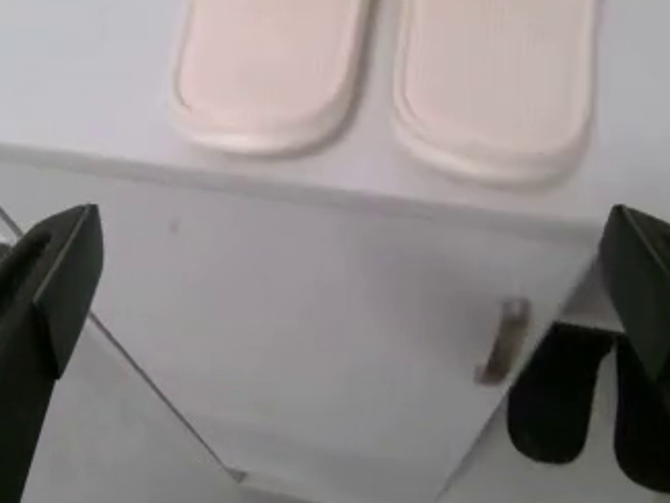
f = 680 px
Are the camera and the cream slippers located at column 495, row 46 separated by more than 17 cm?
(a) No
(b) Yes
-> (b)
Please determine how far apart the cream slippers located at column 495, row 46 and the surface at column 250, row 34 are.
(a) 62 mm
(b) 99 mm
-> (b)
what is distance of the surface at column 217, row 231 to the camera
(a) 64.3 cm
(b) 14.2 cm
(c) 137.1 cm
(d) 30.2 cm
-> (d)
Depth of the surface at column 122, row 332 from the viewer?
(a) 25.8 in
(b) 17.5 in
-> (b)
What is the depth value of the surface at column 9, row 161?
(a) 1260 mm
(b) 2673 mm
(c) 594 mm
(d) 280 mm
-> (d)
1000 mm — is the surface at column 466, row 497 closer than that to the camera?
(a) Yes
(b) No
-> (a)
